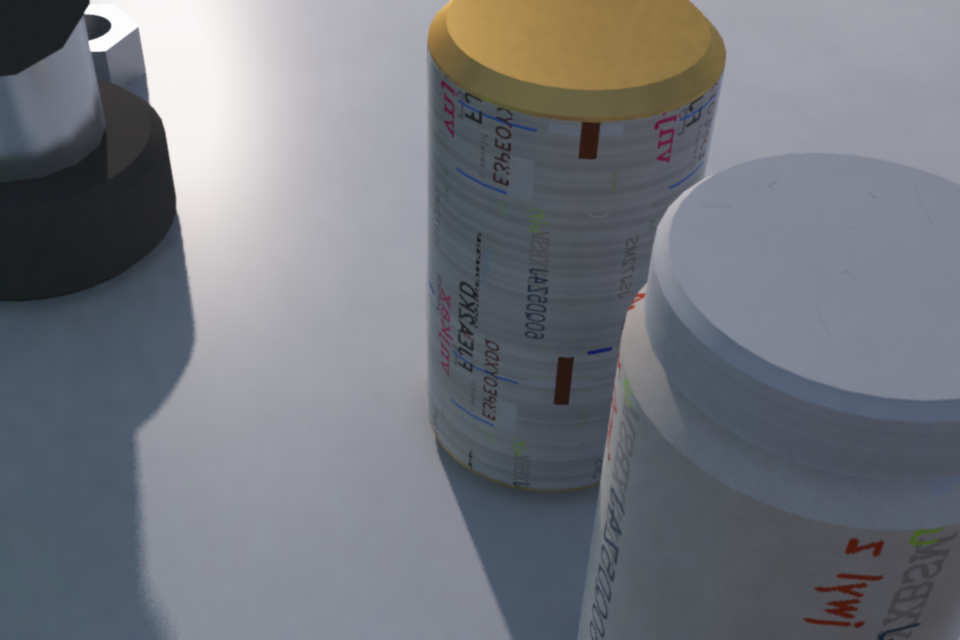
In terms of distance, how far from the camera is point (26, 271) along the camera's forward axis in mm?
360

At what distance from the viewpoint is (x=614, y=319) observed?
278 millimetres

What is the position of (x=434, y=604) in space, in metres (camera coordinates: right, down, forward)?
(-0.011, 0.069, 0.292)

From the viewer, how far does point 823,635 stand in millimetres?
177

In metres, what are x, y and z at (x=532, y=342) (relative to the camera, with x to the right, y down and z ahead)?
(0.012, 0.005, 0.281)

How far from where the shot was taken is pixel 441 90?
257 mm

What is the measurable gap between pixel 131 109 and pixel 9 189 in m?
0.05

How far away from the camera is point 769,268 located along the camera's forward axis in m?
0.17

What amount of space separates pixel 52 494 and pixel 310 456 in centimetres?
6.8

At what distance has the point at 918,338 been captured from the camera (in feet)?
0.52

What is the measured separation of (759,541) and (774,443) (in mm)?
17

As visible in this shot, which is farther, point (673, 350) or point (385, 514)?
point (385, 514)

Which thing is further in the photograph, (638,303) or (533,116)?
(533,116)

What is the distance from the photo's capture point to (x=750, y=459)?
16.5 centimetres

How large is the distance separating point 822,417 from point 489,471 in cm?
16.9

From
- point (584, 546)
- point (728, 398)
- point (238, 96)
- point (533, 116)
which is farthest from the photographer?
point (238, 96)

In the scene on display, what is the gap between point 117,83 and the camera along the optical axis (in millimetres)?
464
